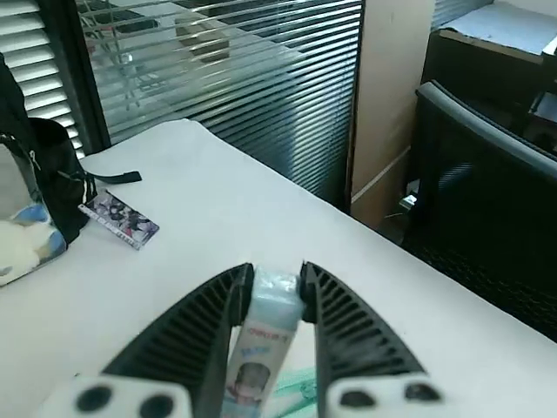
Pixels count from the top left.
**Question:** Does the small card surpass 4 inches in width? Answer in JSON.
**Answer:** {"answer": false}

**Question:** What would the small card measure tip to tip, in inches? Answer in JSON.
**Answer:** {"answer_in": 4}

**Question:** What is the Euclidean distance between the small card near <132, 226> and the black bag near <66, 186>, in inches? Answer in JSON.
**Answer:** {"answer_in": 4}

